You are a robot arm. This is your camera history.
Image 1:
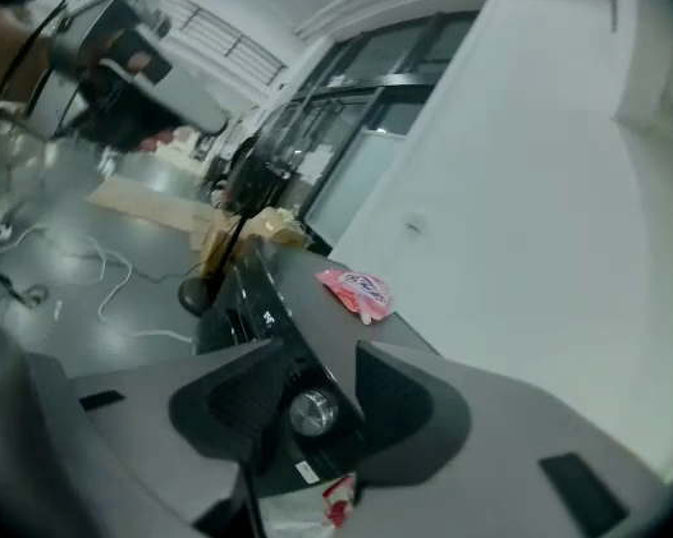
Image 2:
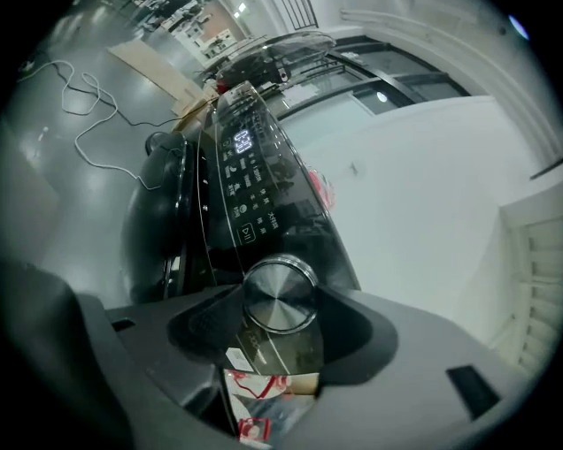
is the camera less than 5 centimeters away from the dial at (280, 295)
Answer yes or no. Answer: No.
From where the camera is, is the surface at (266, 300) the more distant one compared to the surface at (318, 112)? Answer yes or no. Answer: No.
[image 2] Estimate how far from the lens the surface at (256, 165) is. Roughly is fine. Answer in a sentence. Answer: By my estimate, the surface at (256, 165) is 15 centimeters from the camera.
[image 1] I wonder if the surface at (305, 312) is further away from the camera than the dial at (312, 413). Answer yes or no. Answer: Yes.
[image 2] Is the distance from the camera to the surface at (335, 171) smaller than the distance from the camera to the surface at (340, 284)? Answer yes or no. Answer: No.
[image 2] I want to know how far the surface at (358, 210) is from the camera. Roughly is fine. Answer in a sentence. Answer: Seen from the camera, the surface at (358, 210) lies at a depth of 77 centimeters.
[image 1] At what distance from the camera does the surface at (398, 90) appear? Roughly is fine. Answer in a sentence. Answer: The distance between the camera and the surface at (398, 90) comes out to 150 centimeters.
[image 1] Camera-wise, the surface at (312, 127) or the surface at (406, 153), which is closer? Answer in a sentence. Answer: Of the surface at (312, 127) and the surface at (406, 153), the camera is closer to the surface at (406, 153).
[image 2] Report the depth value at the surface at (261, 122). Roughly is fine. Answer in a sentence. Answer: The z-distance from the camera to the surface at (261, 122) is 16 centimeters.
